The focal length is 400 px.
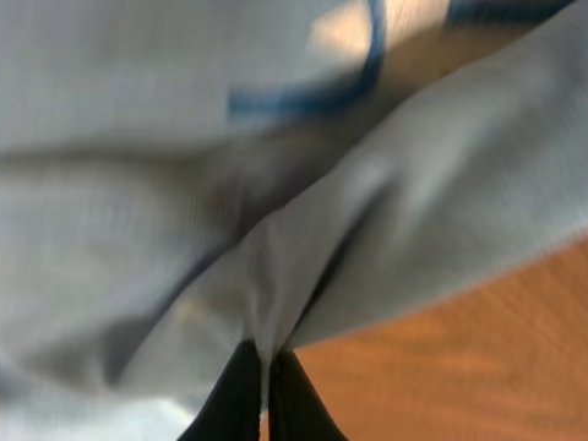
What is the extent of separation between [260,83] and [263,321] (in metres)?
0.062

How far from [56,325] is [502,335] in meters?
0.132

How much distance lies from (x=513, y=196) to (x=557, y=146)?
15 millimetres

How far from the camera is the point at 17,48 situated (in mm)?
72

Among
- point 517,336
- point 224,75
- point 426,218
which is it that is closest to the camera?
point 224,75

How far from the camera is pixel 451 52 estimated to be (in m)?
0.085

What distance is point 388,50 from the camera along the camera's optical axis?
0.272 ft

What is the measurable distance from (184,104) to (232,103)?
0.010 m

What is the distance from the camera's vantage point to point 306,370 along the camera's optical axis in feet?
0.417

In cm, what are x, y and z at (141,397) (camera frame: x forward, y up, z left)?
(11.8, -5.4, 4.7)

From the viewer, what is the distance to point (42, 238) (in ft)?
0.300

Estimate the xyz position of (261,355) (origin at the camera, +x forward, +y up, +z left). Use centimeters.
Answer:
(8.7, -3.0, 0.7)

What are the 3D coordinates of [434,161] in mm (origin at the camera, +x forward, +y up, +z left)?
(96, 14, -33)

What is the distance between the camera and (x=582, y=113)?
0.312 ft

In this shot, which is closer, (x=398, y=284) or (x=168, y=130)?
(x=168, y=130)

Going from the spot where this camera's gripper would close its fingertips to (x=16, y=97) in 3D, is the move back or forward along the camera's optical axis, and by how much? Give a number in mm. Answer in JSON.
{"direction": "back", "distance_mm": 18}

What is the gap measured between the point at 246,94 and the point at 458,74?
4.6 cm

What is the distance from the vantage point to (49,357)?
0.107m

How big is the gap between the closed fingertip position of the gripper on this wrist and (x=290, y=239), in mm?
30

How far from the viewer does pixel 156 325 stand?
10.8 cm

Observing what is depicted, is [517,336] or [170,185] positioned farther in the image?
[517,336]

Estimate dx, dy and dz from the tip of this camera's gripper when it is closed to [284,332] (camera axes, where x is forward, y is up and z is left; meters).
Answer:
(0.015, 0.003, -0.005)

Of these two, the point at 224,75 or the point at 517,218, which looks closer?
the point at 224,75

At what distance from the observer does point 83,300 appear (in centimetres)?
10.0

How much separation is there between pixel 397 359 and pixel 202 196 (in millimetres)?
82

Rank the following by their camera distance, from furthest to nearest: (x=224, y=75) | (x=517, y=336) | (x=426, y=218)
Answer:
(x=517, y=336) → (x=426, y=218) → (x=224, y=75)

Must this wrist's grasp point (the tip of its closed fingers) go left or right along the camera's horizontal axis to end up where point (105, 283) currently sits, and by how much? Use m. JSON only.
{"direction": "left", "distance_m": 0.041}
